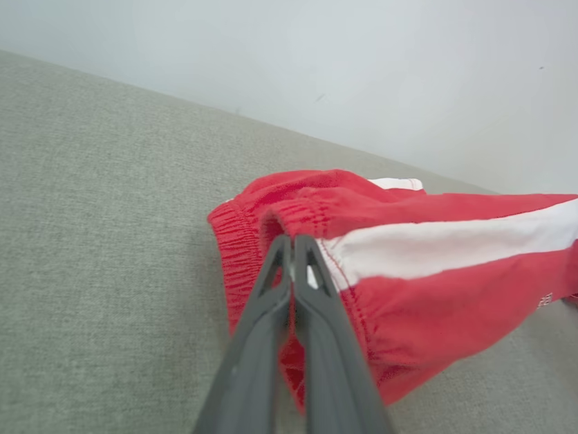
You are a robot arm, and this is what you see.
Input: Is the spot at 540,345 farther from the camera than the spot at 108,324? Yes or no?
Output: yes
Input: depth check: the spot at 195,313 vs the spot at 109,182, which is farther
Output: the spot at 109,182
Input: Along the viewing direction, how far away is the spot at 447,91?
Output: about 58.0 cm
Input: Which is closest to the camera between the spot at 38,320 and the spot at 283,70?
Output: the spot at 38,320
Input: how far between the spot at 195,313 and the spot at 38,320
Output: about 6.3 cm
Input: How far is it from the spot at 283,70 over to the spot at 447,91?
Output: about 29.8 cm
